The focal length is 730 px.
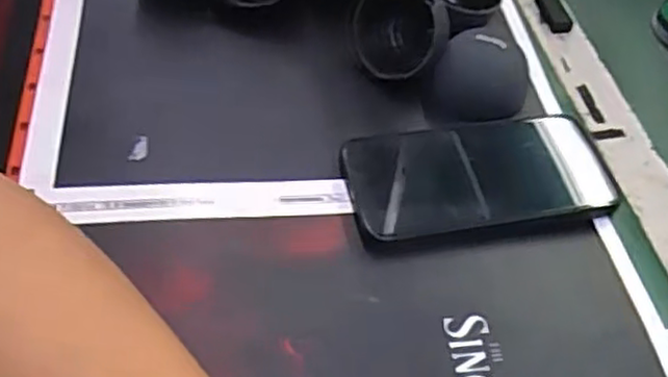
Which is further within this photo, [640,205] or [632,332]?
[640,205]

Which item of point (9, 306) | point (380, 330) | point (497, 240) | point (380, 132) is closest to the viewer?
point (9, 306)

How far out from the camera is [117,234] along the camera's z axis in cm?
37.0

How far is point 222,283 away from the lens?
1.171 feet

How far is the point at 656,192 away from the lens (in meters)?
0.422

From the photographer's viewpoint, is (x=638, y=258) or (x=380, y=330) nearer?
(x=380, y=330)

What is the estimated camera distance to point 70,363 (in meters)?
0.259

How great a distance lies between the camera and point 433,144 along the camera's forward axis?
41.7cm

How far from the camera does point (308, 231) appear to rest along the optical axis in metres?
0.384

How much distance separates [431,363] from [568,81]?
237 millimetres

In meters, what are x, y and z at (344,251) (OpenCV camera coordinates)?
(0.006, 0.032, 0.375)

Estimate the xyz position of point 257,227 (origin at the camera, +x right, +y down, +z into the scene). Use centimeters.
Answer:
(-4.0, 2.0, 38.2)

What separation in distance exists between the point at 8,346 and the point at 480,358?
20.2 centimetres

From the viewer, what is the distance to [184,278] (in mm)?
357

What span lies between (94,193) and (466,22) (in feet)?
0.811

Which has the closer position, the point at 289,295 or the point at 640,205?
the point at 289,295

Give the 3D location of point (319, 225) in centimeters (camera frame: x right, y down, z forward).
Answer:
(-0.7, 1.9, 38.7)

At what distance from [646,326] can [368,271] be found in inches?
5.54

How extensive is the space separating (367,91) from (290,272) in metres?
0.143

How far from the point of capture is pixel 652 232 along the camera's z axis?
0.398 m

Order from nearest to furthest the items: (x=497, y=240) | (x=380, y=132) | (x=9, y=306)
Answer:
(x=9, y=306) → (x=497, y=240) → (x=380, y=132)

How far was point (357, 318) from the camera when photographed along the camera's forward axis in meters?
0.351

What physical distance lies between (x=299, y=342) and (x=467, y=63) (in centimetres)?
20.7
